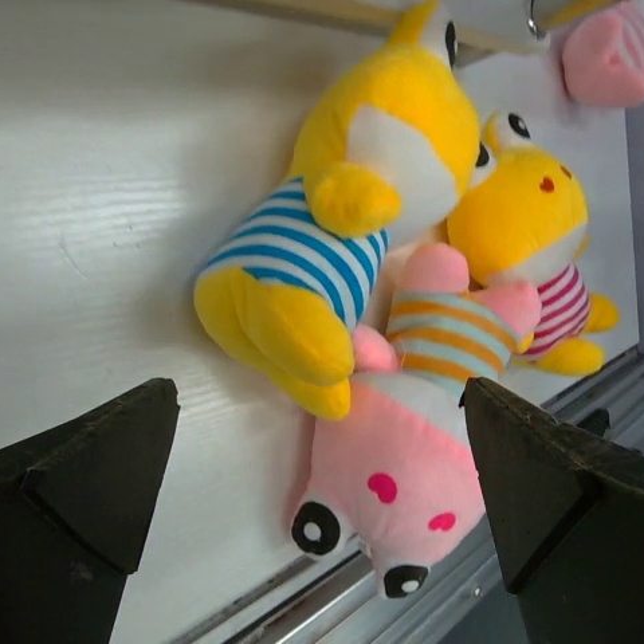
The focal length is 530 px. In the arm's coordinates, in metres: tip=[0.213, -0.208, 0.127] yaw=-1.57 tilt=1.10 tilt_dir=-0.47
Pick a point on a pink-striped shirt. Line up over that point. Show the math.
Pink-striped shirt: at (565, 298)
Where the gripper would land: (148, 371)
Offset right in the picture ≈ 0.283 m
Offset up in the picture ≈ 0.044 m
Picture right, in the arm's axes = (cos(yaw), sin(yaw)) = (cos(-1.57), sin(-1.57)) = (0.001, -1.000)
Picture up, in the arm's axes = (-sin(yaw), cos(yaw)) = (1.000, 0.001)
Move = offset right * picture right + offset up * picture up = 0.283 * (0.001, -1.000) + 0.044 * (1.000, 0.001) = (0.044, -0.283) m
Target = tip + move = (0.213, -0.208) + (0.044, -0.283) = (0.257, -0.491) m
Distance to move = sqrt(0.044^2 + (-0.283)^2) = 0.286 m
Already lined up (within 0.02 m)? 0.286 >= 0.02, so no
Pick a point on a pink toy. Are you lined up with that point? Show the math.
Pink toy: at (395, 482)
Where the gripper would land: (148, 371)
Offset right in the picture ≈ 0.101 m
Offset up in the picture ≈ -0.057 m
Picture right, in the arm's axes = (cos(yaw), sin(yaw)) = (cos(-1.57), sin(-1.57)) = (0.001, -1.000)
Picture up, in the arm's axes = (-sin(yaw), cos(yaw)) = (1.000, 0.001)
Move = offset right * picture right + offset up * picture up = 0.101 * (0.001, -1.000) + (-0.057) * (1.000, 0.001) = (-0.057, -0.101) m
Target = tip + move = (0.213, -0.208) + (-0.057, -0.101) = (0.156, -0.309) m
Distance to move = sqrt((-0.057)^2 + (-0.101)^2) = 0.116 m
Lined up (within 0.02 m)? 0.116 >= 0.02, so no
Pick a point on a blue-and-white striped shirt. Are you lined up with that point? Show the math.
Blue-and-white striped shirt: at (278, 244)
Where the gripper would land: (148, 371)
Offset right in the picture ≈ 0.031 m
Offset up in the picture ≈ 0.054 m
Picture right, in the arm's axes = (cos(yaw), sin(yaw)) = (cos(-1.57), sin(-1.57)) = (0.001, -1.000)
Picture up, in the arm's axes = (-sin(yaw), cos(yaw)) = (1.000, 0.001)
Move = offset right * picture right + offset up * picture up = 0.031 * (0.001, -1.000) + 0.054 * (1.000, 0.001) = (0.054, -0.031) m
Target = tip + move = (0.213, -0.208) + (0.054, -0.031) = (0.267, -0.239) m
Distance to move = sqrt(0.054^2 + (-0.031)^2) = 0.062 m
Lined up (within 0.02 m)? 0.062 >= 0.02, so no
